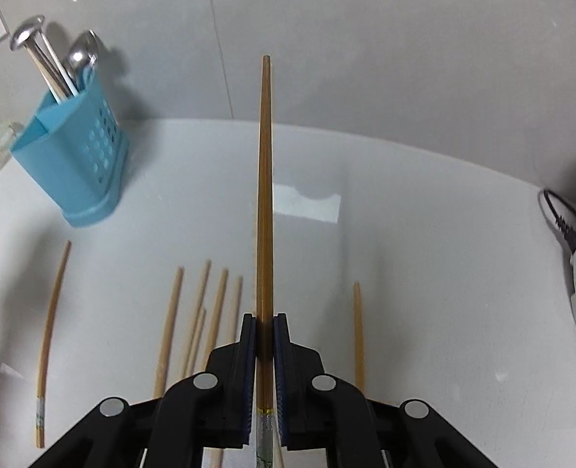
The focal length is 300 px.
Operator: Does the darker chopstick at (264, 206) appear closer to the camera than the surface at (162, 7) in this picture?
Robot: yes
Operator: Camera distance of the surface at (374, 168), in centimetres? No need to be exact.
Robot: 33
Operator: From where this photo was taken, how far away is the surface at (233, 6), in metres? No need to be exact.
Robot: 0.24
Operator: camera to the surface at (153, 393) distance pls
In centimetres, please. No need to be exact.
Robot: 21
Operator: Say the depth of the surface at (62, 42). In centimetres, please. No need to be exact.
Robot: 28
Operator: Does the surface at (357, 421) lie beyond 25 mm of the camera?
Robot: yes
